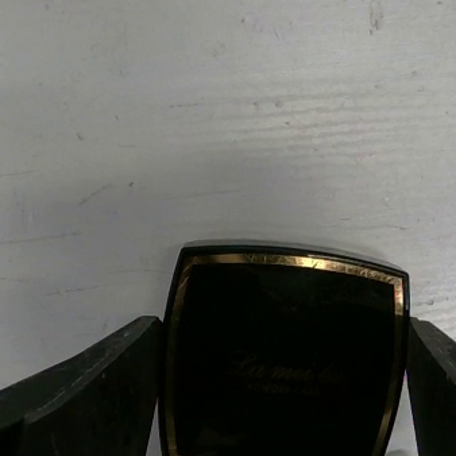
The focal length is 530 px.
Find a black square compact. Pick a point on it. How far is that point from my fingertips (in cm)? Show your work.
Where the fingertips would meet: at (283, 332), depth: about 14.9 cm
Black square compact: at (281, 382), depth: about 14.3 cm
Ahead = object depth - fingertip depth = 14.3 - 14.9 = -0.6 cm
Right of the fingertips: about 0.0 cm
Down from the fingertips: about 1.3 cm
Total distance = sqrt(ahead^2 + right^2 + down^2) = sqrt((-0.6)^2 + 0.0^2 + 1.3^2) = 1.4 cm
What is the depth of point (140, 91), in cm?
14.6
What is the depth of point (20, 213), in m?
0.149
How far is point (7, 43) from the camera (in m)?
0.141
